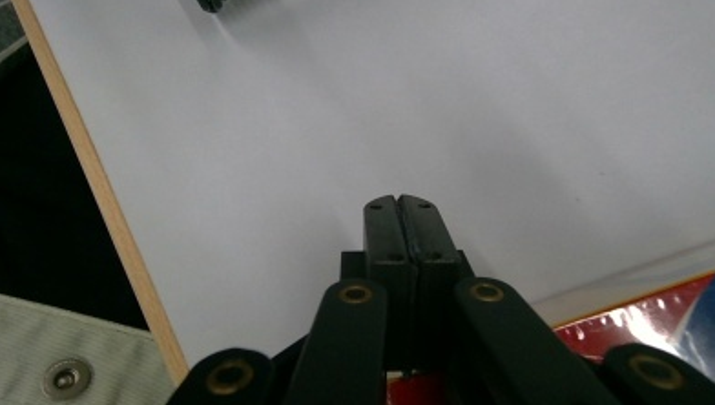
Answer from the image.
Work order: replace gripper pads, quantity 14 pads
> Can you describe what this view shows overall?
A dark gripper with its two fingers closed together points over a plain white surface with a light wooden edge. At the lower left there is pale fabric with a round metal snap, and at the lower right there is something shiny in red, white and blue. A small part of a dark object shows at the top edge.
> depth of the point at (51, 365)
7.0 inches
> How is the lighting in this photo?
Rather dim, with soft shadows.
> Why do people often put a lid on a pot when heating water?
A lid keeps heat in, so the water boils sooner.
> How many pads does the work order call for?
The work order calls for 14 pads.
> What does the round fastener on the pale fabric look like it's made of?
It looks like it's made of metal.
